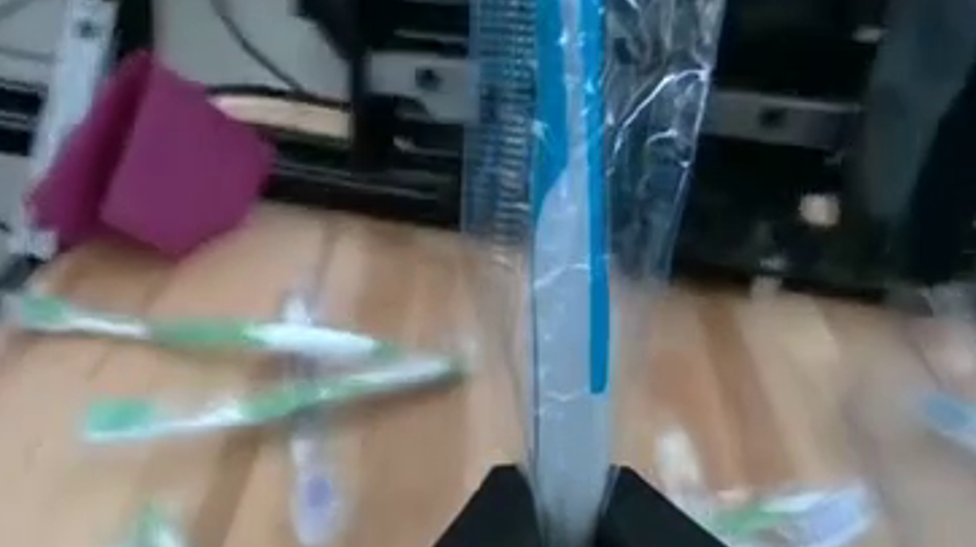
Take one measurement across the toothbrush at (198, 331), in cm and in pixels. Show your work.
Real span ≈ 18.8 cm
Endpoints: (7, 310), (398, 354)
Span in pixels = √((398 - 7)² + (354 - 310)²) = 393 px
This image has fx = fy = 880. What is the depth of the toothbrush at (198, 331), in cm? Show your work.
Depth = focal length × real span / span in pixels = 880 × 18.8 / 393 = 42.1 cm
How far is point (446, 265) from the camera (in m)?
0.536
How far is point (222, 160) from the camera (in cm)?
50.4
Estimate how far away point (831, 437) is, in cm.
46.1
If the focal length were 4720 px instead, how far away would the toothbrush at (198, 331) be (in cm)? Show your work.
Depth = focal length × real span / span in pixels = 4720 × 18.8 / 393 = 225.8 cm
